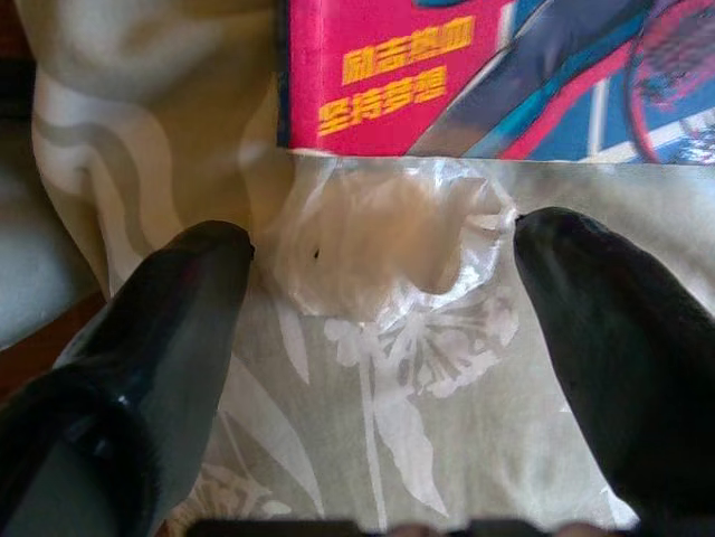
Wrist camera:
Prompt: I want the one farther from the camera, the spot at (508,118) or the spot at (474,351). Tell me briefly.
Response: The farther one is the spot at (474,351).

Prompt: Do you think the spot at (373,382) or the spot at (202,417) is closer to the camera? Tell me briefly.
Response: The spot at (202,417) sits closer.

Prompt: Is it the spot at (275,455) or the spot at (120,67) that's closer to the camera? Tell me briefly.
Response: The spot at (120,67) is the nearer one.

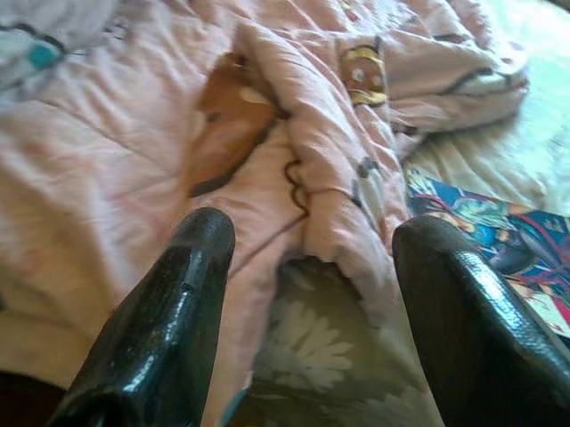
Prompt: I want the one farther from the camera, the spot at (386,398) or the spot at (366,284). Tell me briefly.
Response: The farther one is the spot at (386,398).

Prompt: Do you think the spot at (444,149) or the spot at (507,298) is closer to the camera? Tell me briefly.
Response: The spot at (507,298) sits closer.

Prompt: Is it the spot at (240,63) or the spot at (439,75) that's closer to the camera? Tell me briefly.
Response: The spot at (240,63) is the nearer one.

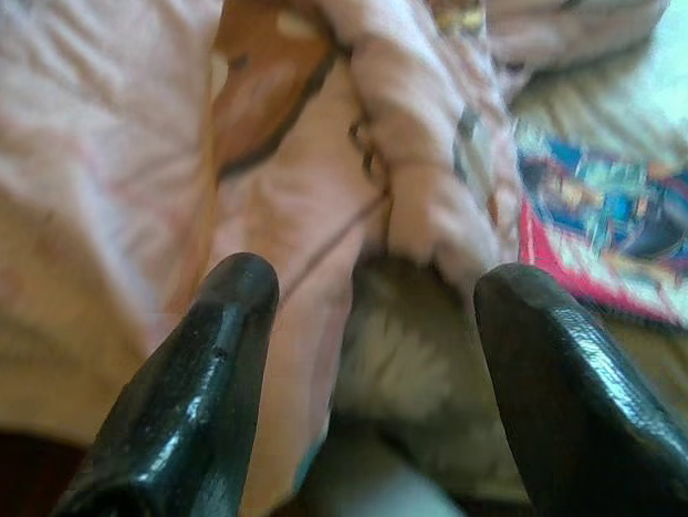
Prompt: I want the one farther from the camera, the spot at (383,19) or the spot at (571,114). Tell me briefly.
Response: The farther one is the spot at (571,114).

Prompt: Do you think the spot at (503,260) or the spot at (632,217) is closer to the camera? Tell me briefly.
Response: The spot at (503,260) sits closer.

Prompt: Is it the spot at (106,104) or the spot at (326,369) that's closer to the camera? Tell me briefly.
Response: The spot at (326,369) is the nearer one.

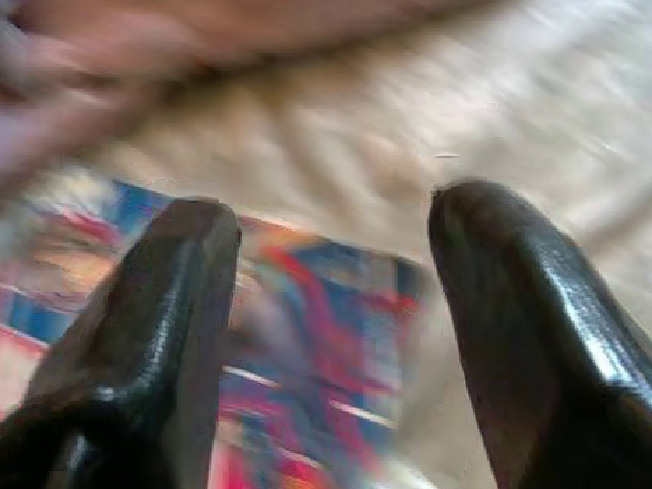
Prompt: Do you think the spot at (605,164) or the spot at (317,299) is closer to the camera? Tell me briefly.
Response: The spot at (317,299) sits closer.

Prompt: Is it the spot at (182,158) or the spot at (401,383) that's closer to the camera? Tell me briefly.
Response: The spot at (401,383) is the nearer one.

